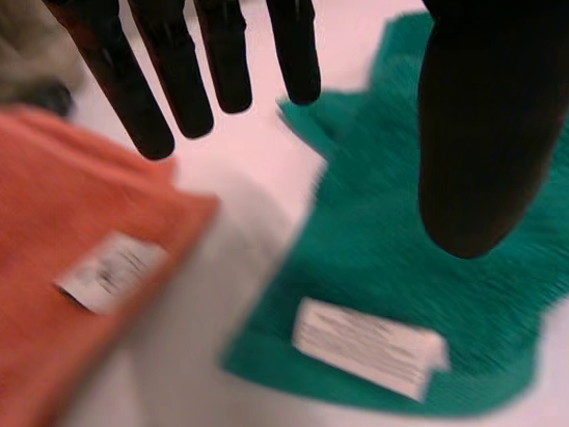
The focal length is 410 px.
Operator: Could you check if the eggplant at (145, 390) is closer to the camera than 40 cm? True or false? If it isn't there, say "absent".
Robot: absent
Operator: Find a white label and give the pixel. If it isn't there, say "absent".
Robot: (370, 347)
